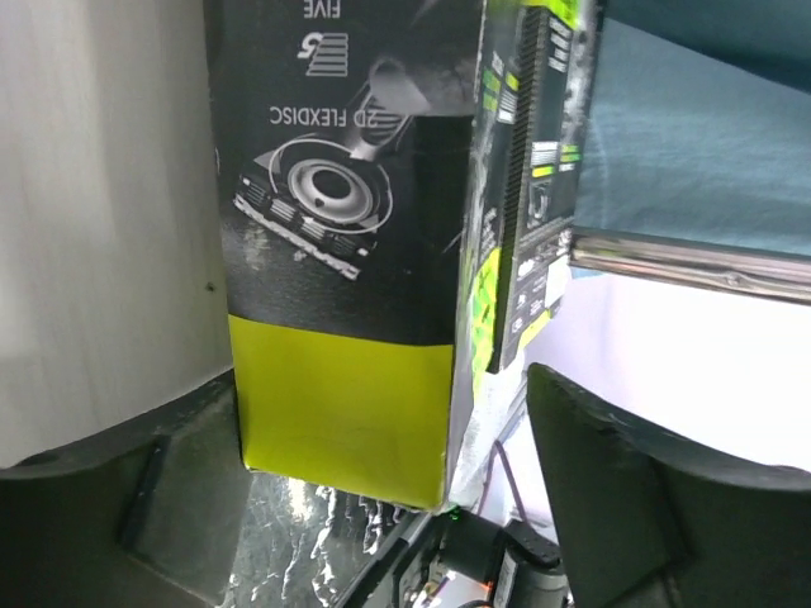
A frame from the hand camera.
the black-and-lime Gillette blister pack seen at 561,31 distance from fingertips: 0.142 m.
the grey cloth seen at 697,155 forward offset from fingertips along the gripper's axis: 0.149 m.
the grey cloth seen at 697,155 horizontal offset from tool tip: Right: 0.155 m.
